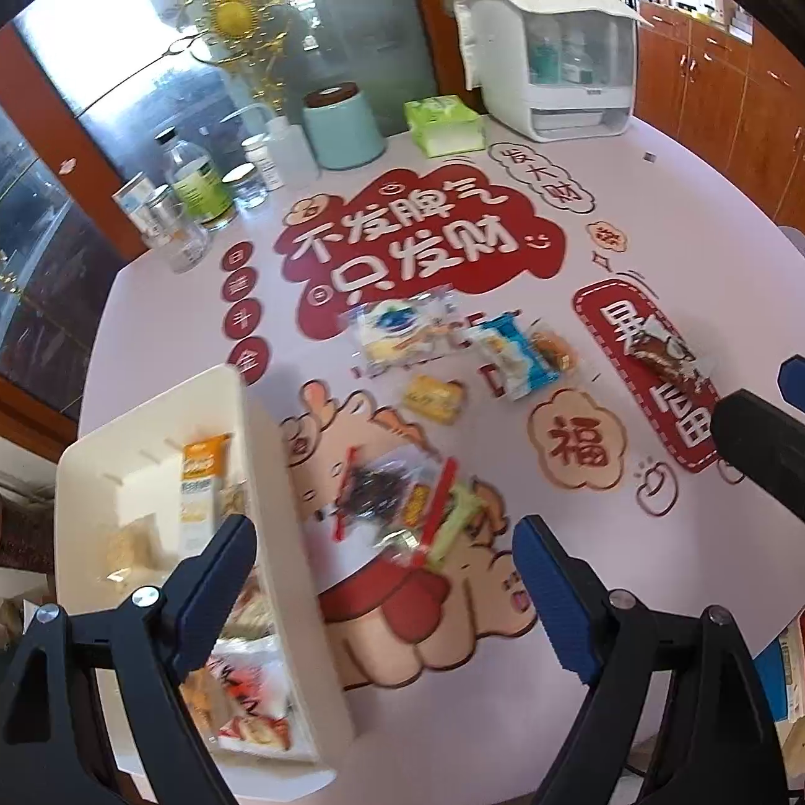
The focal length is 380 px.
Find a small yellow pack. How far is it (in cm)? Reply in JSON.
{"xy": [435, 397], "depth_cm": 29.3}
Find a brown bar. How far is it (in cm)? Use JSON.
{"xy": [664, 356], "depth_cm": 26.0}
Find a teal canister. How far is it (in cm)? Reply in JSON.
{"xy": [342, 127], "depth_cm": 43.6}
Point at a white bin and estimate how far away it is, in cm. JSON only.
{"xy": [265, 496], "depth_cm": 23.9}
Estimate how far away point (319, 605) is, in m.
0.258
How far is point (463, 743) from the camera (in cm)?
19.6
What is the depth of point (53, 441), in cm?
89.1
